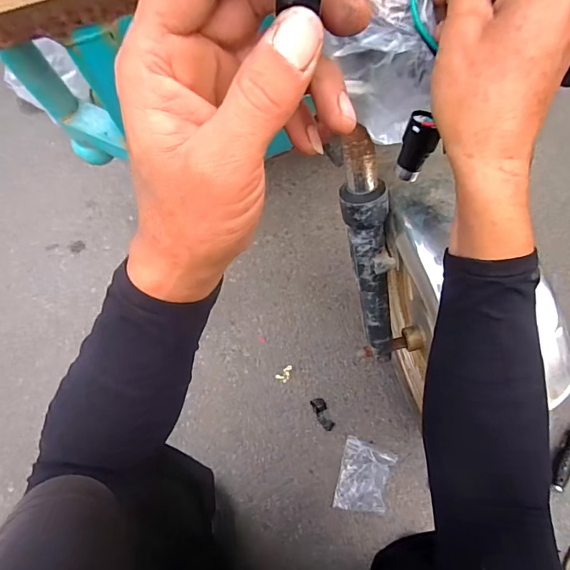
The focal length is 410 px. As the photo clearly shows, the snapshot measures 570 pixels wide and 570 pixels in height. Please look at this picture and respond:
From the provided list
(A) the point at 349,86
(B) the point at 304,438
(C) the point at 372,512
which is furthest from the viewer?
(B) the point at 304,438

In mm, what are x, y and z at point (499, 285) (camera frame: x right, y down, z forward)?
(130, 2, 236)

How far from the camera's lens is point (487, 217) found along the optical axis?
226 millimetres

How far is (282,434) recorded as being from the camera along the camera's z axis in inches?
30.50

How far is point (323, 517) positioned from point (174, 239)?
68.5cm

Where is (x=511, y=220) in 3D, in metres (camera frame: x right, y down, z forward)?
(0.128, -0.035, 0.222)

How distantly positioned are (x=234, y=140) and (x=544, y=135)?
1.033m

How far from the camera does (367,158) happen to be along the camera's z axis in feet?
1.297

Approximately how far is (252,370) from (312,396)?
0.136m

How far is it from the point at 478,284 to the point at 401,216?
19.8cm

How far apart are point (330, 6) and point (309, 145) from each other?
2.14 inches

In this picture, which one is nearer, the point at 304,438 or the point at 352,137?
the point at 352,137

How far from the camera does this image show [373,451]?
71.3 cm

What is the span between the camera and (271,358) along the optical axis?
843 millimetres

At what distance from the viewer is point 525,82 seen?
20.1 cm

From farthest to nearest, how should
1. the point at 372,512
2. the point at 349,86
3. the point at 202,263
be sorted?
the point at 372,512 > the point at 349,86 > the point at 202,263

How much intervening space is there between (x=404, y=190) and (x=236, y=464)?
0.587 meters

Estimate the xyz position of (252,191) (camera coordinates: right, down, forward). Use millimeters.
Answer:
(-12, -36, 167)

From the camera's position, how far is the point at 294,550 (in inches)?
26.54

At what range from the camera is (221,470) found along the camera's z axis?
0.750 metres

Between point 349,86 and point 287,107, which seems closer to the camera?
point 287,107

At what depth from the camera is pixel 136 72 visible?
6.32 inches

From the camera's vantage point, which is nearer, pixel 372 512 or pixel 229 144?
pixel 229 144
